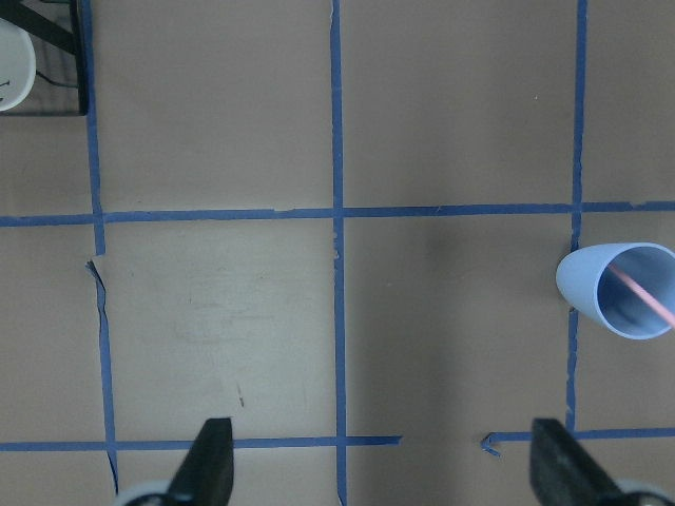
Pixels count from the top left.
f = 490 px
**Question:** What's the approach distance from the fingertips to the cup at pixel (586,284)?
**Answer:** 26.7 centimeters

**Question:** Looking at the image, how far left or right of the fingertips is the cup at pixel (586,284)?
**Answer:** 20.3 centimeters to the right

